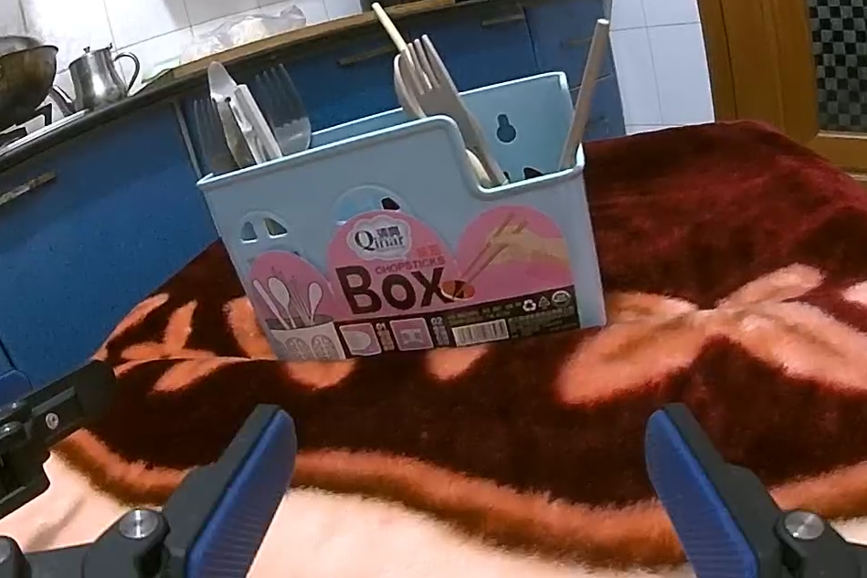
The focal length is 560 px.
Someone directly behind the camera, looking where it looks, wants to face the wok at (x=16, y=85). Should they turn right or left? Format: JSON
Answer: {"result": "left"}
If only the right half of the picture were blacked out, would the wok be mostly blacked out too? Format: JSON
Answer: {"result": "no"}
